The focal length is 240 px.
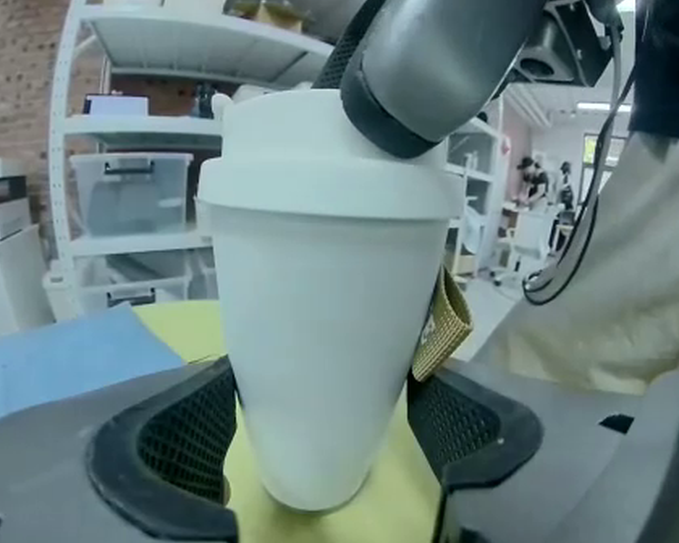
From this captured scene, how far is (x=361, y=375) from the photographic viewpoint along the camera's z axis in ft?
0.219

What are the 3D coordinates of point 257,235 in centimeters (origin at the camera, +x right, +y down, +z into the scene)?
(-1.7, -0.8, 5.0)

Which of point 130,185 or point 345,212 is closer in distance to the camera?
point 345,212

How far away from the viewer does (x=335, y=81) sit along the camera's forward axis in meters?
0.106

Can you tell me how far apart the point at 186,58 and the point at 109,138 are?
23.40 inches

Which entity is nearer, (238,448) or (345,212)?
(345,212)

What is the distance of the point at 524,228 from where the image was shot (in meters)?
2.177

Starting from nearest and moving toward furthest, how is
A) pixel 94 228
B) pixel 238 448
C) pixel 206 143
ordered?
pixel 238 448
pixel 94 228
pixel 206 143

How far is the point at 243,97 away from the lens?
2.483ft

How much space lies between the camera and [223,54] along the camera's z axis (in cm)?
81.4

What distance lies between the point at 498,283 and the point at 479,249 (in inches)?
16.77

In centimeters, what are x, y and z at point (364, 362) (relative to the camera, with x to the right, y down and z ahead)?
(0.7, 2.5, 6.5)

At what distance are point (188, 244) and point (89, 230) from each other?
0.383 m

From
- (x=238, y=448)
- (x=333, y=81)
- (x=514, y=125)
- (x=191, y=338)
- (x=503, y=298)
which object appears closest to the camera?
(x=333, y=81)

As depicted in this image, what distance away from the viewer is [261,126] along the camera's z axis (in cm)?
4.7

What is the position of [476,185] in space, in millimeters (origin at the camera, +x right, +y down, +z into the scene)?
(1421, -854, 2262)

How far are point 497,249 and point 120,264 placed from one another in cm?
371.3

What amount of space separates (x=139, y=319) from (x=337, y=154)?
32.4 cm

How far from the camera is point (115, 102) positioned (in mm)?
651

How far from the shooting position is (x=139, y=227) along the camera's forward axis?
72.6 centimetres

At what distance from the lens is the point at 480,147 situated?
2.144m

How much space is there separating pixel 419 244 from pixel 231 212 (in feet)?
0.141

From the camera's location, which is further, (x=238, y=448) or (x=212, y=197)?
(x=238, y=448)
